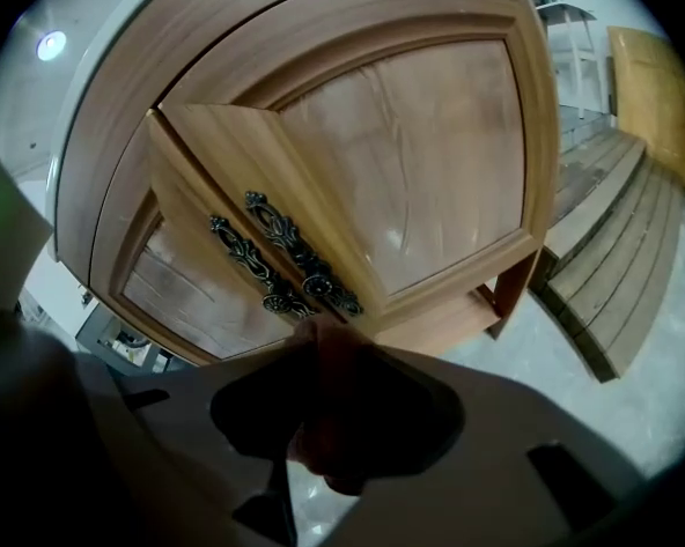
**Question:** Using depth, how far is the spot at pixel <256, 322> from the dark ornate handles near <294, 251>?
**Answer:** ~4.2 in

**Question:** Can you tell how far the dark ornate handles near <294, 251> is from the camera?
**Answer:** ~4.6 in

**Question:** Find the distance between the spot at pixel <256, 322> and the camera.
**Answer:** ~6.8 in

**Question:** What's the distance to the spot at pixel <339, 270> from the camera position?
**Answer:** ~5.3 in

**Question:** What depth does the camera see the spot at pixel <324, 159> at?
**Answer:** ~3.3 in

